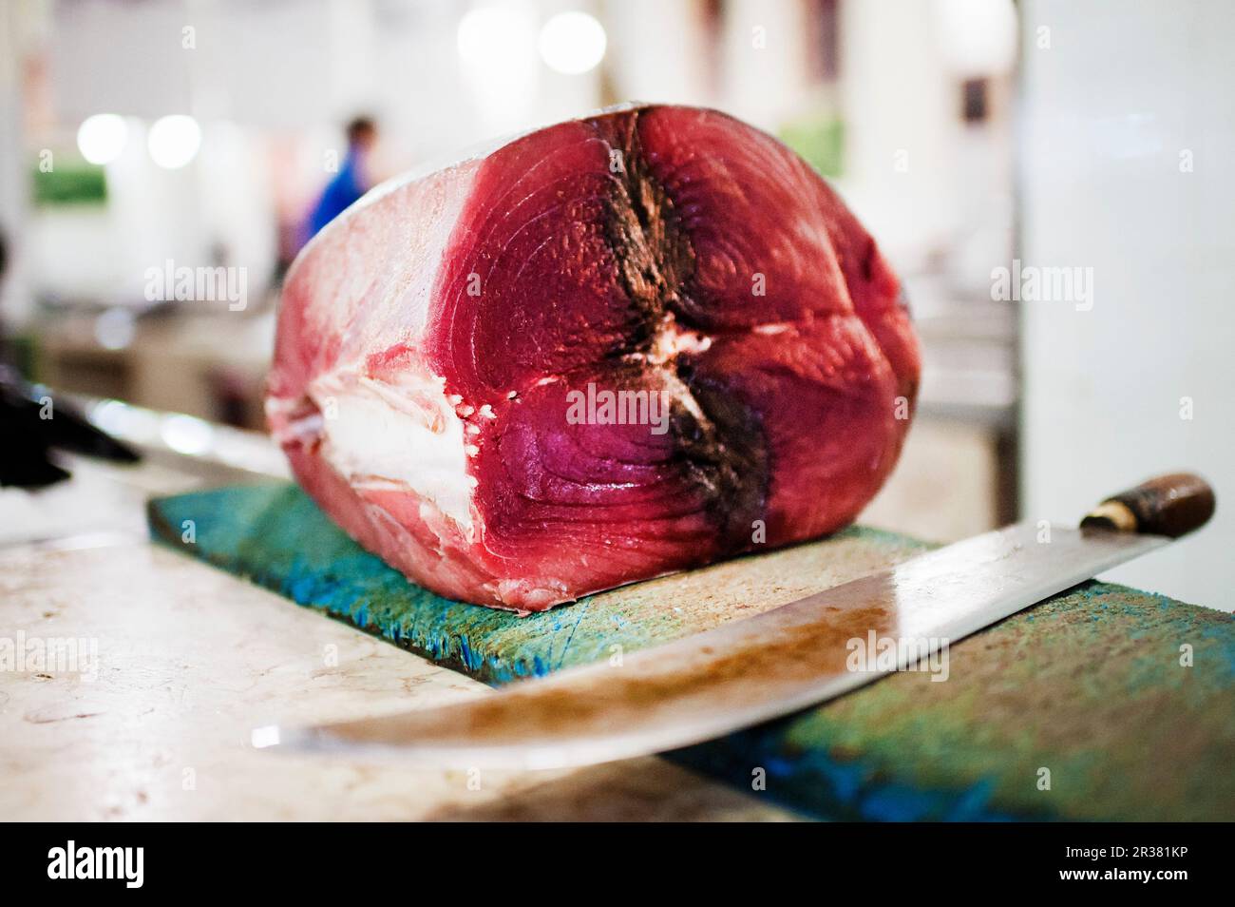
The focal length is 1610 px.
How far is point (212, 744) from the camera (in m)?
0.711
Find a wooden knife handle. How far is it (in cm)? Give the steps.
Location: (1157, 507)
Edges: (1081, 520), (1213, 497)
Size in the image = √((1213 − 1081)² + (520 − 497)²) = 134 px
Real size ≈ 7.3 cm
Distance from the camera = focal length × real size ÷ size in the image = 1610 × 7.3 ÷ 134 = 87.7 cm
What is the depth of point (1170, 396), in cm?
124.8
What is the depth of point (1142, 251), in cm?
125.9
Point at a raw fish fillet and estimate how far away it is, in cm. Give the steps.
Location: (593, 358)
Edges: (267, 403), (904, 318)
Size in the image = √((904 − 267)² + (403 − 318)²) = 643 px
Real size ≈ 33.8 cm
Distance from the camera = focal length × real size ÷ size in the image = 1610 × 33.8 ÷ 643 = 84.6 cm
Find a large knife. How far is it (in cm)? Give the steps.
Location: (772, 652)
Edges: (254, 742), (1209, 511)
Size in the image = √((1209 − 254)² + (742 − 511)²) = 983 px
Real size ≈ 42.7 cm
Distance from the camera = focal length × real size ÷ size in the image = 1610 × 42.7 ÷ 983 = 69.9 cm
